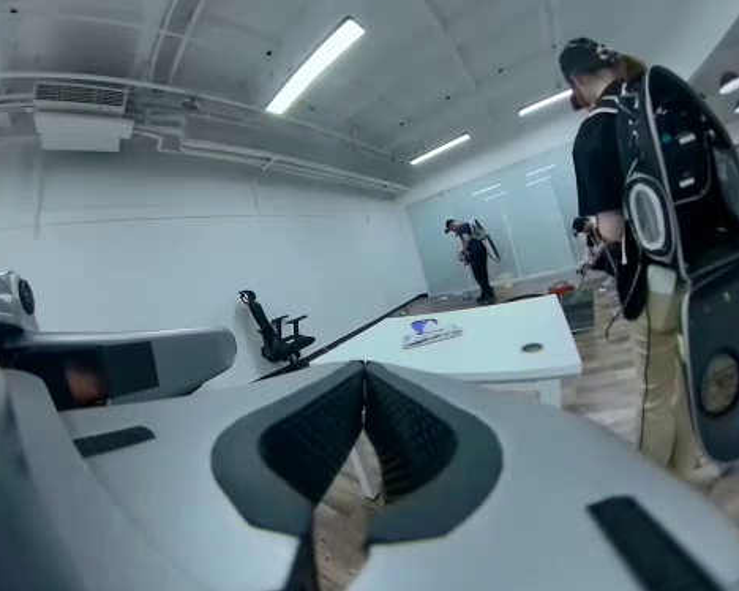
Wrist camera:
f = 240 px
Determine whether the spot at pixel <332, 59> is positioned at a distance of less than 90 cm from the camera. No
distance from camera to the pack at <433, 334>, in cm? Approximately 86.6 cm.
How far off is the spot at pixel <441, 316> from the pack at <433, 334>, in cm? Roughly 28.8 cm in a straight line.
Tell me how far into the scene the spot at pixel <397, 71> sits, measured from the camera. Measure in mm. 2414 mm or so.
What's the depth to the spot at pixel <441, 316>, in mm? The spot at pixel <441, 316> sits about 1130 mm away.
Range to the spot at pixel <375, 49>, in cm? Approximately 200.4 cm.
